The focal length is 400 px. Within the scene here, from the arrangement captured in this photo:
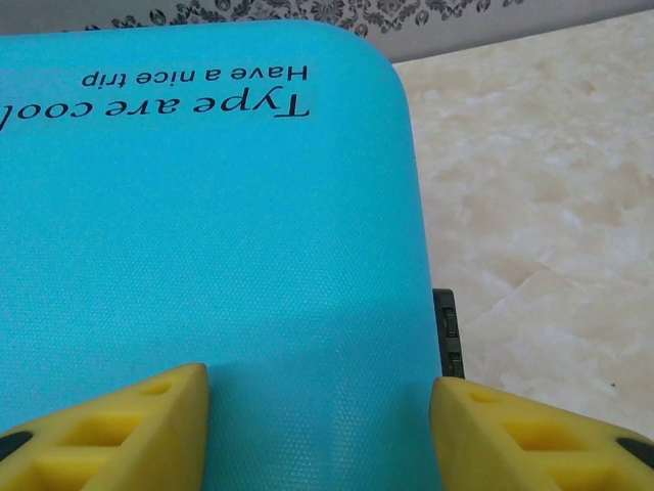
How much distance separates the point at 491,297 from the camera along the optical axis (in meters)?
0.30

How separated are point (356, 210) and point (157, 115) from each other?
0.239ft

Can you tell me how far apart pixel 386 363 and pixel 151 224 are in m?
0.07

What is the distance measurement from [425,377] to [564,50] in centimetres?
43.9

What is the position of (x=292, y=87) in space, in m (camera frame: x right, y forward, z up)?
(-0.009, 0.132, 0.053)

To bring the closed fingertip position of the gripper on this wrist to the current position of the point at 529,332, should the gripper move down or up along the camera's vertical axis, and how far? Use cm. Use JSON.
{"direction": "down", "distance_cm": 2.6}

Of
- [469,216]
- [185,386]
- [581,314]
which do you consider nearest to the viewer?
[185,386]

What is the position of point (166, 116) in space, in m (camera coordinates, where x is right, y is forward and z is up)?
(-0.050, 0.129, 0.043)

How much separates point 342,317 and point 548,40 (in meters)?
0.45

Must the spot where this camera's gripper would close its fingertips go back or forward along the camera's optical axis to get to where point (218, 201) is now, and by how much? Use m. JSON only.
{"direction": "forward", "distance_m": 0.020}

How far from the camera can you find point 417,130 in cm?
38.1

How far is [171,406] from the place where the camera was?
7.3 cm

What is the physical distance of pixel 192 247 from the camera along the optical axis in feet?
0.35

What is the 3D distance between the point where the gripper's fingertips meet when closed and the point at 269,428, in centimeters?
1.4

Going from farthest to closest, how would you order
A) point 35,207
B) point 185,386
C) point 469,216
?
1. point 469,216
2. point 35,207
3. point 185,386

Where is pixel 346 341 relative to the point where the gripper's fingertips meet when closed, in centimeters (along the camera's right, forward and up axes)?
(0.6, 0.2, 1.2)

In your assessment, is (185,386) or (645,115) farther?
(645,115)

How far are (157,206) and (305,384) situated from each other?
64mm

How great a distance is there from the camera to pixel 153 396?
7.8 cm

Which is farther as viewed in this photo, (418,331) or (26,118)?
(26,118)

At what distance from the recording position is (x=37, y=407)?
91 millimetres

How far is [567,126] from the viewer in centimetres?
35.9

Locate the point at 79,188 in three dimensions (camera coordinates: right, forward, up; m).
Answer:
(-0.070, 0.116, 0.018)

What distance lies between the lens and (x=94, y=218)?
112 mm

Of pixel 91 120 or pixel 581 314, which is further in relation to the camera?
pixel 581 314

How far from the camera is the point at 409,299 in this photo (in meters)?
0.10

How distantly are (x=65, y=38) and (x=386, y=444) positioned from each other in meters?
0.17
